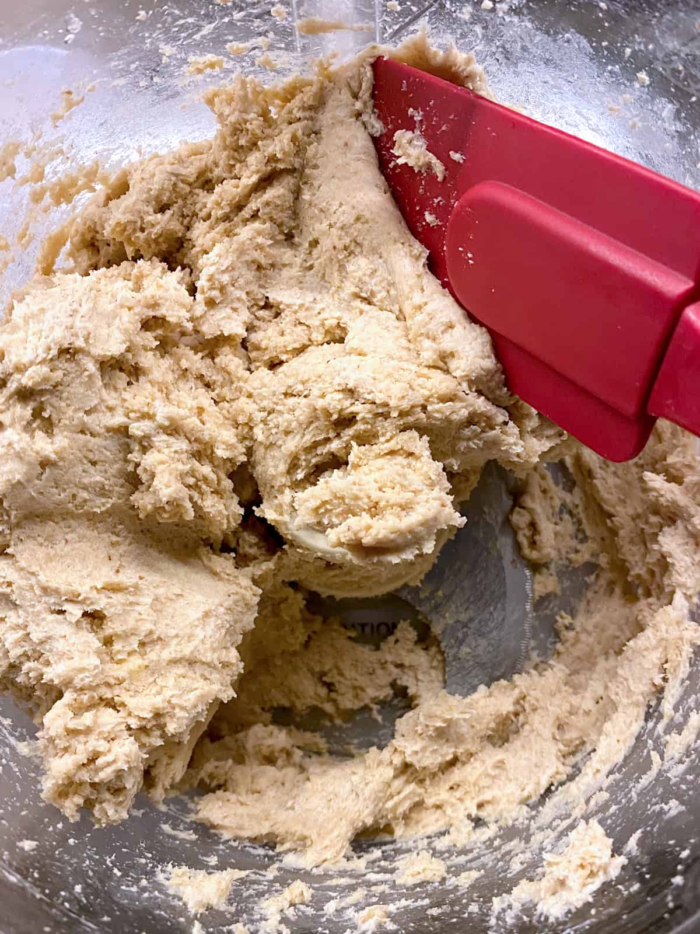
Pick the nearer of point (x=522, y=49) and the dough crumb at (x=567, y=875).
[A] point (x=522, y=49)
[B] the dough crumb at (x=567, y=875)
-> B
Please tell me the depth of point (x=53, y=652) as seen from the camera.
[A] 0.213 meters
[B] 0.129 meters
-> A
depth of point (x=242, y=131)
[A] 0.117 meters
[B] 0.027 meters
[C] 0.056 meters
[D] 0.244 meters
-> D
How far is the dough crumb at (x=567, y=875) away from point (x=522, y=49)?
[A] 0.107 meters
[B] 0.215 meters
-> B
